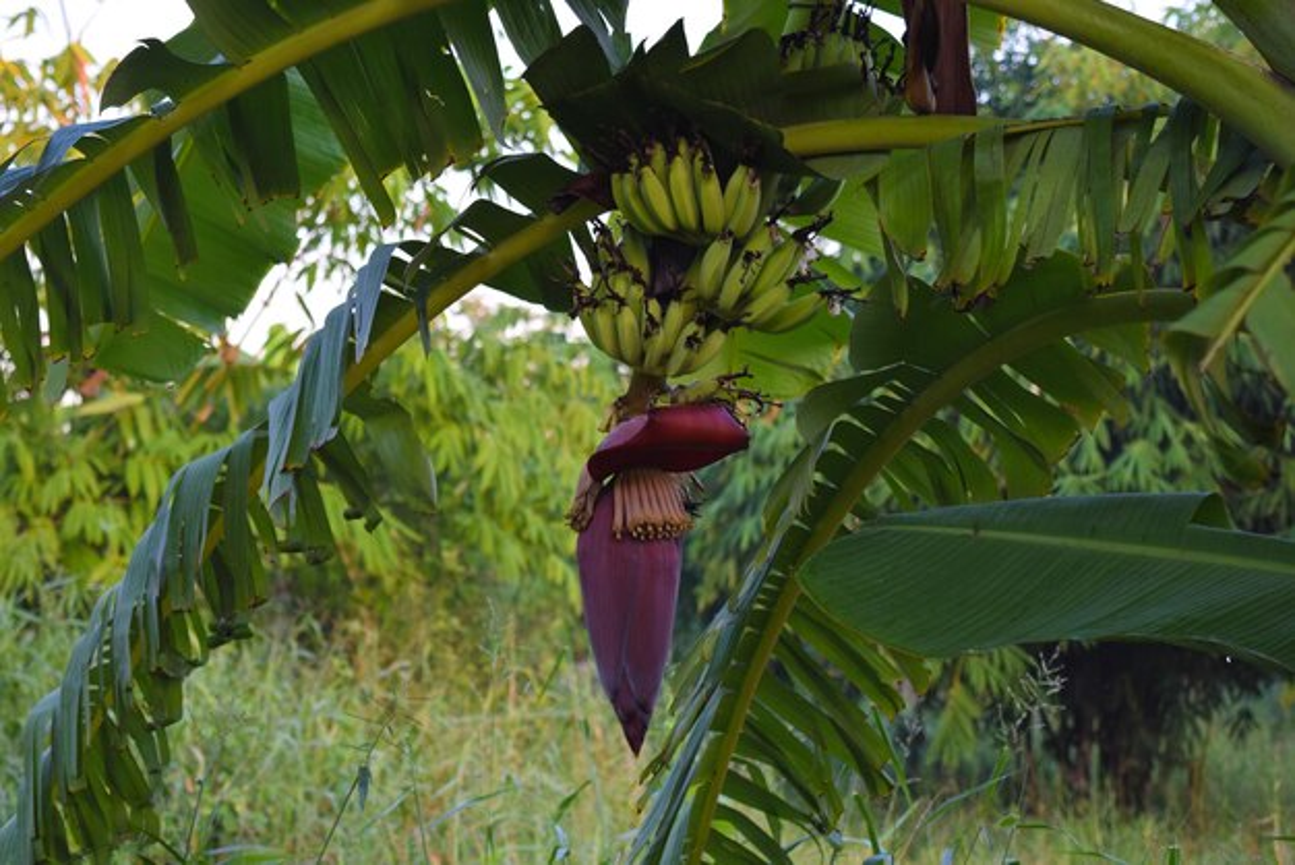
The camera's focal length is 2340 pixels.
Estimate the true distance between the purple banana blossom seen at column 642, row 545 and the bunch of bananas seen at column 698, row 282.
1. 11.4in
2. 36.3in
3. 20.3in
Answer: 1. 11.4in
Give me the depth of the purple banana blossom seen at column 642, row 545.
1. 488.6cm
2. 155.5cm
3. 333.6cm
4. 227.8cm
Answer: 4. 227.8cm
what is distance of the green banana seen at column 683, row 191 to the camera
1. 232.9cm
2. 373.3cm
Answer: 1. 232.9cm
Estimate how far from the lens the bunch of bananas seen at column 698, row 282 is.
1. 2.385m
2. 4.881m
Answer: 1. 2.385m
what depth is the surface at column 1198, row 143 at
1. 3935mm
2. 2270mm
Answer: 2. 2270mm
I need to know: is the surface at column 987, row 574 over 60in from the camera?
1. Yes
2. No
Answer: 1. Yes
